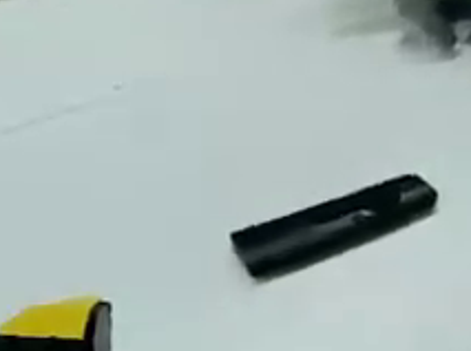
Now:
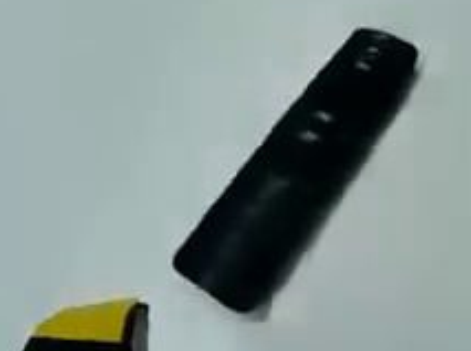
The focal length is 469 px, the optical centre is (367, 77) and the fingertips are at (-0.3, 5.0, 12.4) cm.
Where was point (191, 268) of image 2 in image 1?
[242, 242]
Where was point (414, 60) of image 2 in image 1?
[434, 203]
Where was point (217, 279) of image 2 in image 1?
[254, 251]
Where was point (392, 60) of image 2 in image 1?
[419, 196]
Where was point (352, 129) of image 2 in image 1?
[369, 226]
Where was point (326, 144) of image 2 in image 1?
[353, 226]
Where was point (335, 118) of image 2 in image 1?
[372, 214]
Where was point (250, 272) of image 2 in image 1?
[274, 258]
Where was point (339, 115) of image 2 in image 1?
[370, 211]
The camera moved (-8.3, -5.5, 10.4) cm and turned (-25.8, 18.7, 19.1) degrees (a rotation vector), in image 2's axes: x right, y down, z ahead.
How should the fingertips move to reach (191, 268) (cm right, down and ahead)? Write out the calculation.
Match in image 1: (242, 242)
Lens distortion: large, but it has little effect on this depth
Without the rotation = (242, 242) rotated by (25.8, -18.7, -19.1) degrees = (106, 93)
Shift in y = 93 - 268 = -175 px
Pixels from centre = 93 - 77 = 16 px
Depth = (focal length * move down - pixels from centre * move ahead) / shift = (469 * (-5.5) - 16 * 10.4) / (-175) = (-2579.5 - 166.4) / (-175) = -2745.9 / (-175) = 15.7 cm
Right of the camera ≈ -6.6 cm
Down from the camera ≈ 7.2 cm
From the fingertips = (right, down, depth) - fingertips = (-6.6, 7.2, 15.7) - (-0.3, 5.0, 12.4) = (-6.3, 2.2, 3.3) cm
If I closed now, would that point be between the fingertips? no
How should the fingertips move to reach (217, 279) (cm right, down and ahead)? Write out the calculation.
Match in image 1: (254, 251)
Lens distortion: large, but it has little effect on this depth
Without the rotation = (254, 251) rotated by (25.8, -18.7, -19.1) degrees = (124, 96)
Shift in y = 96 - 279 = -183 px
Pixels from centre = 96 - 77 = 19 px
Depth = (focal length * move down - pixels from centre * move ahead) / shift = (469 * (-5.5) - 19 * 10.4) / (-183) = (-2579.5 - 197.6) / (-183) = -2777.1 / (-183) = 15.2 cm
Right of the camera ≈ -5.4 cm
Down from the camera ≈ 7.3 cm
From the fingertips = (right, down, depth) - fingertips = (-5.4, 7.3, 15.2) - (-0.3, 5.0, 12.4) = (-5.1, 2.3, 2.8) cm
If I closed now, would that point be between the fingertips? no
